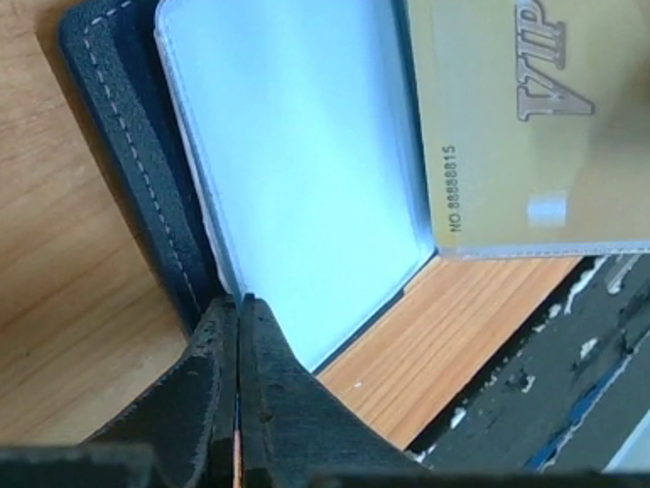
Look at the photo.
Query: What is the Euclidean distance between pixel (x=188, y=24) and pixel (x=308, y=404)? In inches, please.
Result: 3
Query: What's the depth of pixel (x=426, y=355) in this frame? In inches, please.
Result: 9
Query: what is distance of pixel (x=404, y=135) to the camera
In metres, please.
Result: 0.17
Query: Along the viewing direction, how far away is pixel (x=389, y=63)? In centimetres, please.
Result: 16
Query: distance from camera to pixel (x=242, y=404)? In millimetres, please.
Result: 93
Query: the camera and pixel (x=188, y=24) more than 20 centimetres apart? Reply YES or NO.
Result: NO
